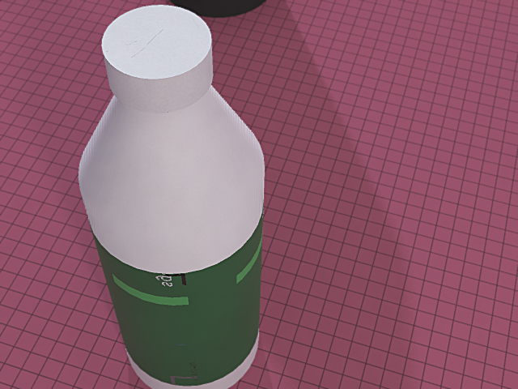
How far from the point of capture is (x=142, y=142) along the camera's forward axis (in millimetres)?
216

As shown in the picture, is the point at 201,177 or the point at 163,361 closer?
the point at 201,177

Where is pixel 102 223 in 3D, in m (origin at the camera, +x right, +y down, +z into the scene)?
(-0.049, 0.009, 0.235)

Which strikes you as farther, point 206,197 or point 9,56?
point 9,56

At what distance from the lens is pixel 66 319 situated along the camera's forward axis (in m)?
0.353

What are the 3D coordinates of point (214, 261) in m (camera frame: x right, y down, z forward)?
(-0.014, 0.022, 0.246)

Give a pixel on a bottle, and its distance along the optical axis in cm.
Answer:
(176, 205), 22.5 cm

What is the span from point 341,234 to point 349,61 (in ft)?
0.422

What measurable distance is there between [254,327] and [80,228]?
0.119 meters

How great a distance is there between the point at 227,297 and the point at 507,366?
0.150 m

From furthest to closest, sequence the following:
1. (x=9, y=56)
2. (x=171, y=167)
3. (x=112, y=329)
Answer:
(x=9, y=56)
(x=112, y=329)
(x=171, y=167)

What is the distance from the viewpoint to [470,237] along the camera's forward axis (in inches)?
15.15

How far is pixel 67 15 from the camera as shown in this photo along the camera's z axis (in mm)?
483

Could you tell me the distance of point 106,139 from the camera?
226mm

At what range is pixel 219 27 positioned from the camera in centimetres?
47.8

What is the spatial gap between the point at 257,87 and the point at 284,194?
81mm

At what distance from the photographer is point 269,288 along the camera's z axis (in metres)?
0.365

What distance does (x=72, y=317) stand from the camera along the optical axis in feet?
1.161
